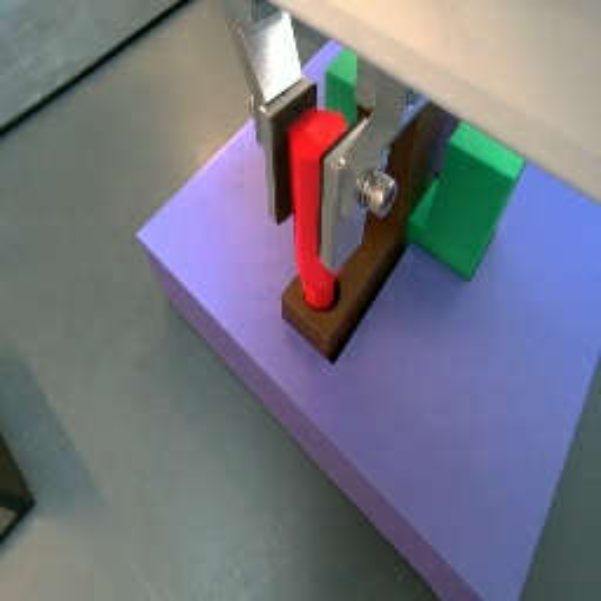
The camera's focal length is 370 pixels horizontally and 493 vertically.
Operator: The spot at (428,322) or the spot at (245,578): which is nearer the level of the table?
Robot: the spot at (245,578)
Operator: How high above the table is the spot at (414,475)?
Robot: 5.4 centimeters
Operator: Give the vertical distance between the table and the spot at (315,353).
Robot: 5.4 centimeters
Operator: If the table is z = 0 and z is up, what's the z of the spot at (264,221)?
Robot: 5.3 centimeters
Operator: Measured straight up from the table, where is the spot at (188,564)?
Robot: 0.0 centimeters
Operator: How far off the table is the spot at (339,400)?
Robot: 5.4 centimeters
